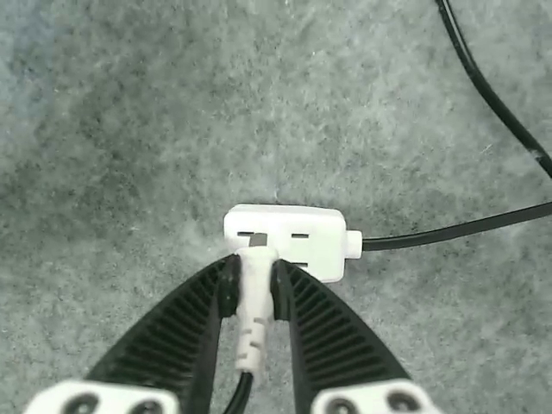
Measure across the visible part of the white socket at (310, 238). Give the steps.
Physical span ≈ 5.9 cm
Edges: (231, 209), (359, 257)
Span in pixels = √((359 − 231)² + (257 − 209)²) = 137 px
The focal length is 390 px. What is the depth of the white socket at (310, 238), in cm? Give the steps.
Distance from the camera = focal length × physical span ÷ span in pixels = 390 × 5.9 ÷ 137 = 16.8 cm
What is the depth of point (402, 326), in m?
0.187
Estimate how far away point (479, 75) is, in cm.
17.0
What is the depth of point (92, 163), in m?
0.171
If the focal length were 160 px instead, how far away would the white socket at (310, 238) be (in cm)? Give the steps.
Distance from the camera = focal length × physical span ÷ span in pixels = 160 × 5.9 ÷ 137 = 6.9 cm
